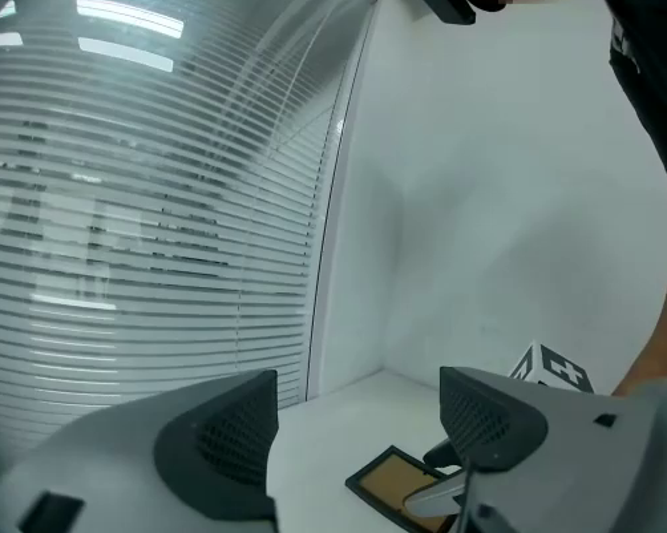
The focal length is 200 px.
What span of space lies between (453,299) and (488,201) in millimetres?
295

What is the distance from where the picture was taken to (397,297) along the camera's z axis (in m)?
0.617

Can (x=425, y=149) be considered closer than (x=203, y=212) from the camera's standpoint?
No

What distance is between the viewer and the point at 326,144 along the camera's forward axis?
47.4 centimetres

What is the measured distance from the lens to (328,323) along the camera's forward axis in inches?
19.00

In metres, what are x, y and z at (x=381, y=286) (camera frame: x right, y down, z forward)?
(0.148, 0.062, 0.600)

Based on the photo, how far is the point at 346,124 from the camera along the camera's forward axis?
0.475 meters

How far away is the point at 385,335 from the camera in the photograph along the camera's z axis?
627 millimetres

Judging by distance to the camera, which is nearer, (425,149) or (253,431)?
(253,431)

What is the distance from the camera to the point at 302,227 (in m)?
0.458

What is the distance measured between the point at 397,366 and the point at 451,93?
996mm

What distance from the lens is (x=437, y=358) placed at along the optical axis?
19.53 inches

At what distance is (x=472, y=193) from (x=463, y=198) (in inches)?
1.23

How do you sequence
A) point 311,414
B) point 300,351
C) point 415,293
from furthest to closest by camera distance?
1. point 415,293
2. point 300,351
3. point 311,414

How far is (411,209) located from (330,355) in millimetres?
511

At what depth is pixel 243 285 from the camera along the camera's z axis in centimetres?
38.5

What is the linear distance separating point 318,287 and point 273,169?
277mm

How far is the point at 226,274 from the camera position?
1.191ft

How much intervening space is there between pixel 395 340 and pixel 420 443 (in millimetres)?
338

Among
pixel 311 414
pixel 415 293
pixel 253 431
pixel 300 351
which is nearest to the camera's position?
pixel 253 431

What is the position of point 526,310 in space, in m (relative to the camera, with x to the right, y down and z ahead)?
(0.462, 0.106, 0.343)

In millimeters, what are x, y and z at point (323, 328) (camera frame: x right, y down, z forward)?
(-26, 151, 476)

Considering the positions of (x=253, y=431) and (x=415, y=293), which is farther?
(x=415, y=293)
